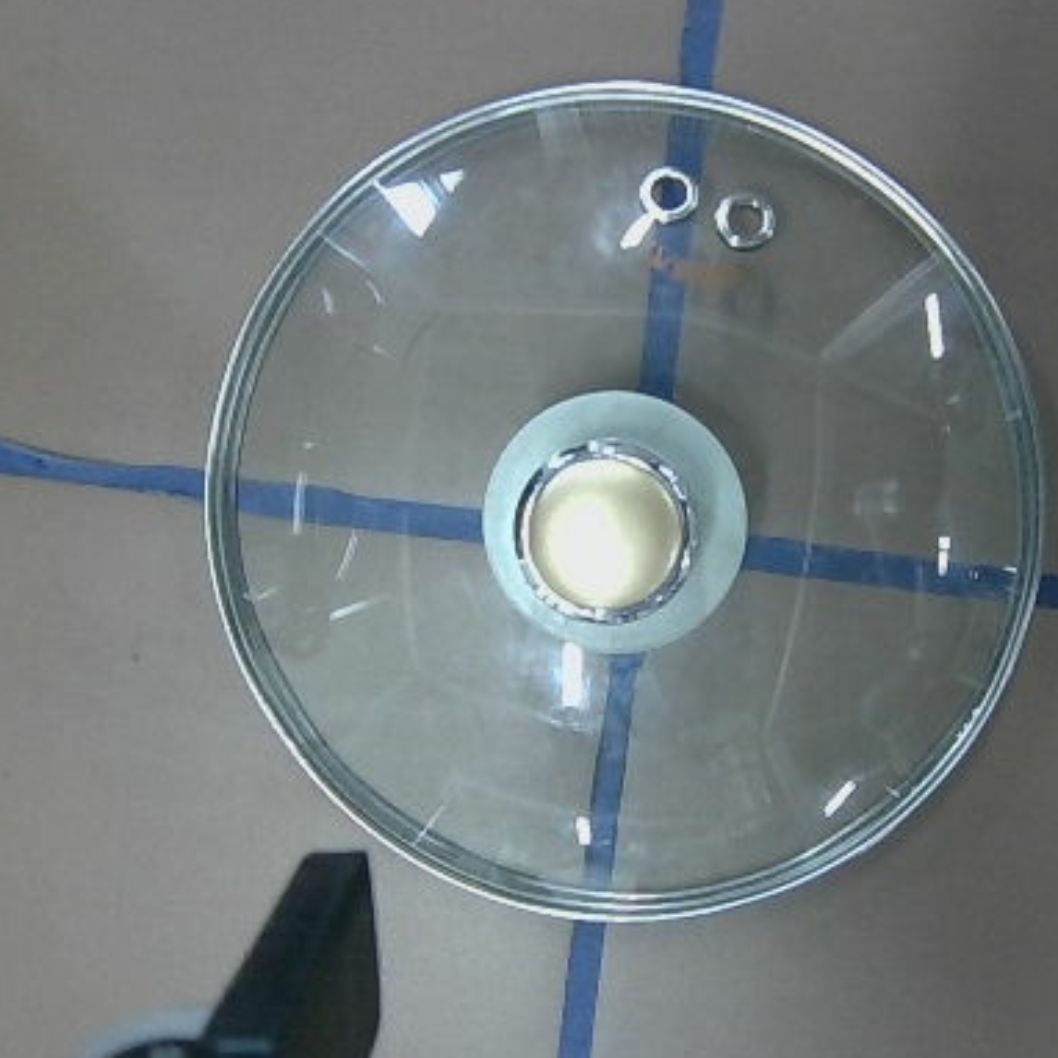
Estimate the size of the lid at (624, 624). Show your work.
Real span ≈ 23.9 cm
Edges: (624, 84), (624, 918)
Span in pixels = 918 − 84 = 834 px
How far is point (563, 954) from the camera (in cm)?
39.4
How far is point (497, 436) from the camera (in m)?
0.372
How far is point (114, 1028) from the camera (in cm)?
40.3
